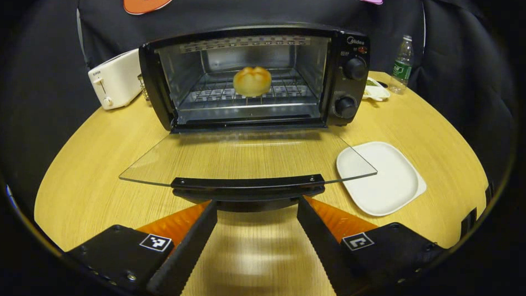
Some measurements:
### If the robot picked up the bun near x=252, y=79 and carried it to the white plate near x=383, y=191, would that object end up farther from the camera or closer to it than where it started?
Closer.

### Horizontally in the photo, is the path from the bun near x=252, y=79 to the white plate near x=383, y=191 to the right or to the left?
Right.

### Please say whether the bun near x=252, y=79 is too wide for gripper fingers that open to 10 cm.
No.

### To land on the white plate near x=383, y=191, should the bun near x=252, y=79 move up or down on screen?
Down.

